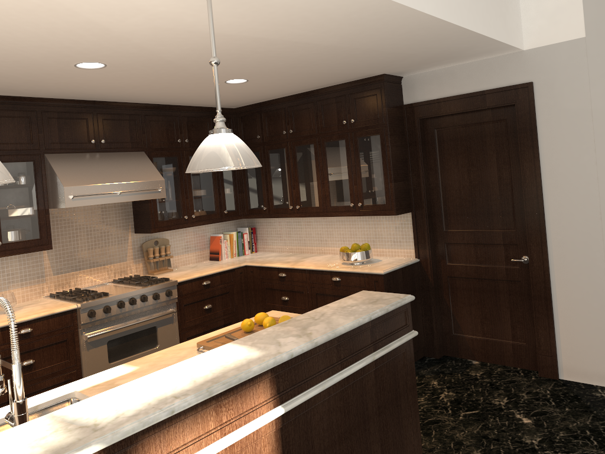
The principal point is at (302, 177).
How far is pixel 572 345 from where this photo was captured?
4.01m

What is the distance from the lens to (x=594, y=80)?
380 cm

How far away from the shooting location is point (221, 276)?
5225mm

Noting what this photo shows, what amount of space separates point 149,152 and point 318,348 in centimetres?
343

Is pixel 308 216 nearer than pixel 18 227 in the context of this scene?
No

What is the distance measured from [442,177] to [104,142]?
3.06 m

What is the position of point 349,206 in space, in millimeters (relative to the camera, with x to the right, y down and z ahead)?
(445, 274, 4937)

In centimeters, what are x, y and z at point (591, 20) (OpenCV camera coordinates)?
(210, -114, 379)

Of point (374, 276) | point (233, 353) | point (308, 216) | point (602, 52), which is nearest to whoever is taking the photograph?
point (233, 353)

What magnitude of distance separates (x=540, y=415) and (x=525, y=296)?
1.02 metres

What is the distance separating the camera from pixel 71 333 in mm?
4061

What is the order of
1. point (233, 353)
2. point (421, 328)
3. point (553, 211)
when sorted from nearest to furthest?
point (233, 353) → point (553, 211) → point (421, 328)

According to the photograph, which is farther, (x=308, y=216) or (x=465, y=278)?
(x=308, y=216)

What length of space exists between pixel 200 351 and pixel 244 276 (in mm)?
2830

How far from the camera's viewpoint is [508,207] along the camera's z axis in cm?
435

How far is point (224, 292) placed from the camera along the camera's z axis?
5.23 meters

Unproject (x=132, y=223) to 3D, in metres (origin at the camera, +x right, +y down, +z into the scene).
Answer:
(-1.69, 0.46, 5.18)

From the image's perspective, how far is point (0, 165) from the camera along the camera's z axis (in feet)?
4.78

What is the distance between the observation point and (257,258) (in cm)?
568

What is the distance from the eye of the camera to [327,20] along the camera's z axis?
285cm

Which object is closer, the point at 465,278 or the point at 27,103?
the point at 27,103

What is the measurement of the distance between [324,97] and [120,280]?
2.60m

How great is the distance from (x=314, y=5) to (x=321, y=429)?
1932mm
